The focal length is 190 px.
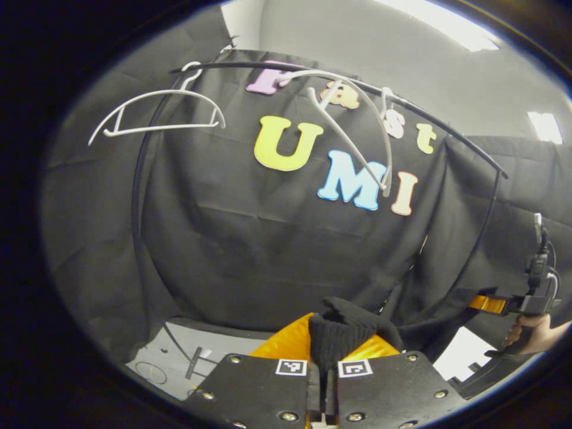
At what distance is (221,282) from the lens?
3.031 feet

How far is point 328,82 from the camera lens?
791mm

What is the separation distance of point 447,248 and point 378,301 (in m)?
0.58

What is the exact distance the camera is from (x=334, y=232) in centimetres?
89.0

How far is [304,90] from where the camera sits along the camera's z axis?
2.675 ft

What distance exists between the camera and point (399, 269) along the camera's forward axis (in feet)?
3.11

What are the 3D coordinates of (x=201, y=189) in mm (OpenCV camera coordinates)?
(-405, -134, 836)

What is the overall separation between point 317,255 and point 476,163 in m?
1.12

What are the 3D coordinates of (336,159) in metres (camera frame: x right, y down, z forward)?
(0.235, -0.301, 0.850)

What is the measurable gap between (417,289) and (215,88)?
1.77 meters

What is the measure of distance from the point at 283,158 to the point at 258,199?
243mm

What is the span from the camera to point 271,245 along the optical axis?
35.68 inches

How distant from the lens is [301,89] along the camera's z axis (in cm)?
81.4

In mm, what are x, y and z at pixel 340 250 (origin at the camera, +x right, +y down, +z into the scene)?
(270, 207, 909)

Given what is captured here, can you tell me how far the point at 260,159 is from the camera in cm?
84.5

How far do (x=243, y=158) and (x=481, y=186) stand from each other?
51.88 inches

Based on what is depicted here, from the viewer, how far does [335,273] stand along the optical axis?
0.94 m

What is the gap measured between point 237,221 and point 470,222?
1.27 meters
